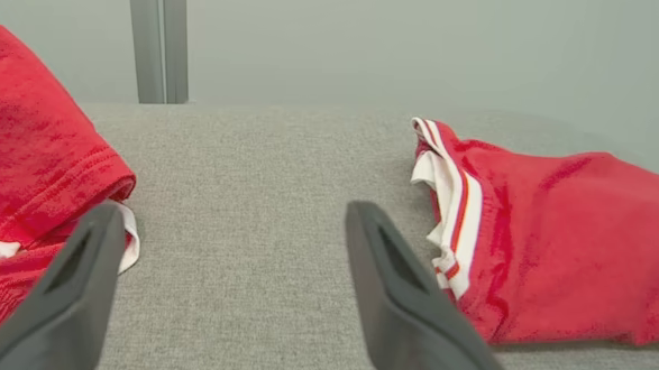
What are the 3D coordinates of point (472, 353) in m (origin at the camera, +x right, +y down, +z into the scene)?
(0.018, 0.022, 0.079)

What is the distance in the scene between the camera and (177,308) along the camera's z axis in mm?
255

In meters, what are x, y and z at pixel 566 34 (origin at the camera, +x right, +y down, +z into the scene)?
(0.311, -0.202, 0.809)

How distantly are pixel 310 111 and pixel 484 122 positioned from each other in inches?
5.93

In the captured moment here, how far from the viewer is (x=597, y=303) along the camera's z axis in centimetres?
27.9

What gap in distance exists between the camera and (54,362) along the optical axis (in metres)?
0.072

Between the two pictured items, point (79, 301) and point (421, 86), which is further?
point (421, 86)

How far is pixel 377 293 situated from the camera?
0.089m

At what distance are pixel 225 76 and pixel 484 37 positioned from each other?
35.5 cm

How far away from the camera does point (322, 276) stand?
0.292 metres

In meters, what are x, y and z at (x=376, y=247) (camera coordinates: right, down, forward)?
(0.007, 0.010, 0.096)

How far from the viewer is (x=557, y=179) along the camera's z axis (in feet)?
1.108

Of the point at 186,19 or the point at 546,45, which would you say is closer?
the point at 186,19

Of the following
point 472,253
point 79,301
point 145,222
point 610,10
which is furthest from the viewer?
point 610,10

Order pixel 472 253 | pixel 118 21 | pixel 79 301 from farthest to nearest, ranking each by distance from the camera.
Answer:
pixel 118 21 → pixel 472 253 → pixel 79 301

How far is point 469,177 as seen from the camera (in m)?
0.324

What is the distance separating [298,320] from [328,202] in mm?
103

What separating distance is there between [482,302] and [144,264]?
0.527 ft

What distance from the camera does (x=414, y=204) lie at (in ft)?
1.189

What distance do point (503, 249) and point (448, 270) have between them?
0.143 ft

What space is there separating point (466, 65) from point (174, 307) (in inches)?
25.87

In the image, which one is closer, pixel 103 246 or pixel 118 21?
pixel 103 246

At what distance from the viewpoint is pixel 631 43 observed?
2.713ft
